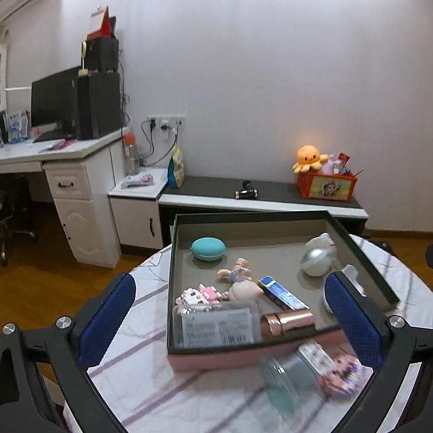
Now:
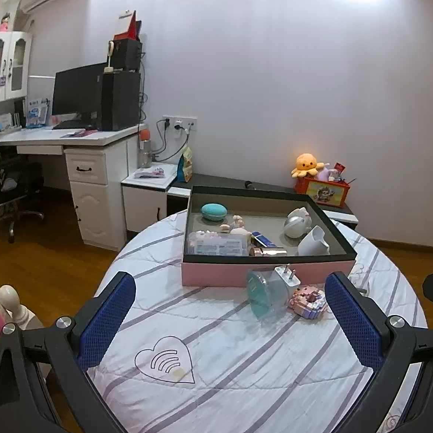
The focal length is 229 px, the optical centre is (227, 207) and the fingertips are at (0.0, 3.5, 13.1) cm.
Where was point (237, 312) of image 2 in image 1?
[250, 406]
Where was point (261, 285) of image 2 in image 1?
[281, 379]
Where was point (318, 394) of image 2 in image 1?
out of view
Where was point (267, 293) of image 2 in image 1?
[290, 391]
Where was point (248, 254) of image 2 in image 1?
[260, 333]
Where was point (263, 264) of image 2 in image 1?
[282, 344]
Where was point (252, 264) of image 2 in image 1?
[267, 348]
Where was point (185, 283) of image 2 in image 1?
[178, 370]
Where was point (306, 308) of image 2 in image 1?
[341, 390]
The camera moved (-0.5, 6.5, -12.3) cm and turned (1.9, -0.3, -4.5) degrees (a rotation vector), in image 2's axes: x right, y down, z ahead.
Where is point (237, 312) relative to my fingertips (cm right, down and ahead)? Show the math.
Match in image 1: (250, 406)
Lens distortion: too large to triangulate
Depth ~ 27.8 cm
Right of the camera ~ 1.3 cm
Down from the camera ~ 13.8 cm
Offset = (right, down, depth) - fingertips = (1.3, 13.8, 27.8) - (0.0, 3.5, 13.1) = (1.3, 10.3, 14.7) cm
Would the fingertips close on that exact spot? no
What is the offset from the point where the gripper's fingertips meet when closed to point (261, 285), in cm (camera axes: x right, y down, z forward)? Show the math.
Match in image 1: (281, 379)
Lens distortion: too large to triangulate
Depth ~ 26.9 cm
Right of the camera ~ 4.1 cm
Down from the camera ~ 9.6 cm
Offset = (right, down, depth) - fingertips = (4.1, 9.6, 26.9) - (0.0, 3.5, 13.1) = (4.1, 6.1, 13.8) cm
Would the fingertips close on that exact spot? no
